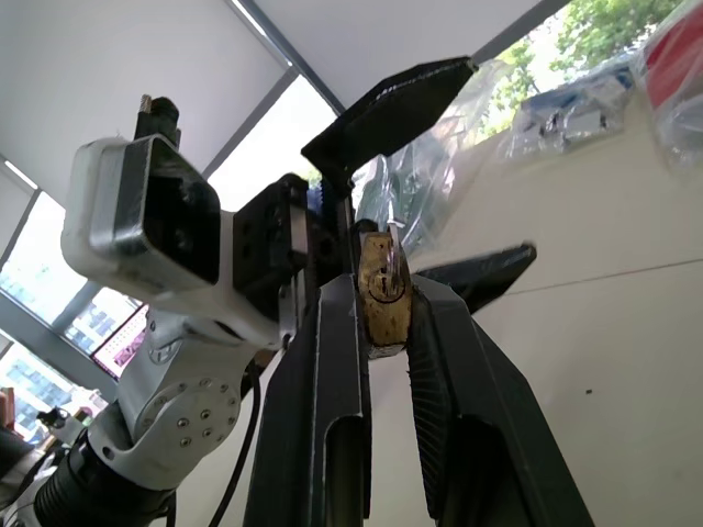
distance camera to point (411, 100) (millimetres) = 138
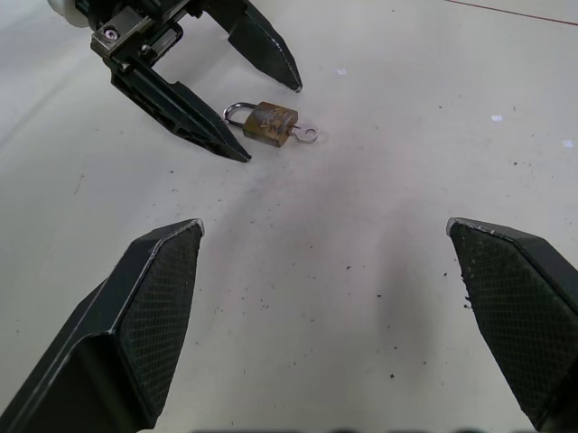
distance camera to the padlock at (268, 122) (millimetres) = 180
